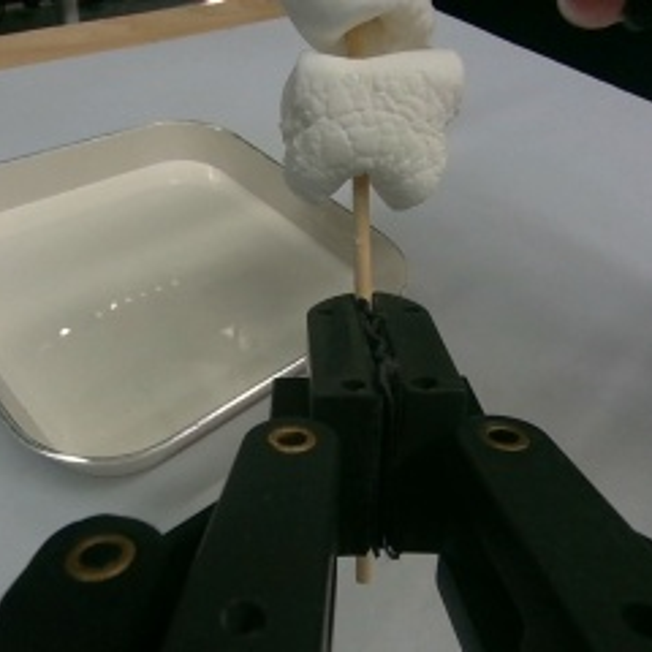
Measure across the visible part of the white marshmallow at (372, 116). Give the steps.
Real size ≈ 2.3 cm
Edges: (372, 58), (372, 186)
Size in pixels = 186 − 58 = 128 px
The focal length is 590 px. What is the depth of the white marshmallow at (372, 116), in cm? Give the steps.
Distance from the camera = focal length × real size / size in pixels = 590 × 2.3 / 128 = 10.6 cm
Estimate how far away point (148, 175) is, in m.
0.274
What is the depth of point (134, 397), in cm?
18.8
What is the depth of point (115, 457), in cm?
15.6
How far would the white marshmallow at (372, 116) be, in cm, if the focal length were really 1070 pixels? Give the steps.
Distance from the camera = focal length × real size / size in pixels = 1070 × 2.3 / 128 = 19.2 cm
